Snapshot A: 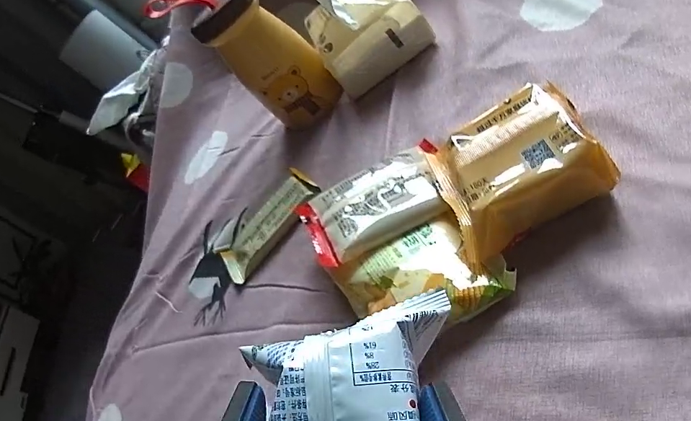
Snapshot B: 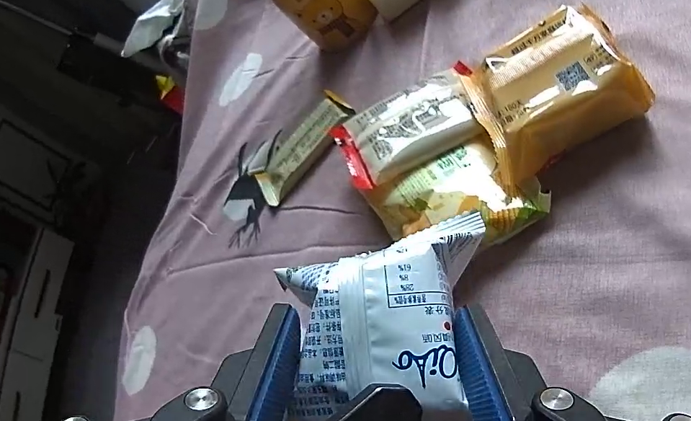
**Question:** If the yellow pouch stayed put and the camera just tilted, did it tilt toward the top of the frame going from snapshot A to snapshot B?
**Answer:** no

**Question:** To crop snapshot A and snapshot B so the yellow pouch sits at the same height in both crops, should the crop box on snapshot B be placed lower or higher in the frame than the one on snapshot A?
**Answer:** higher

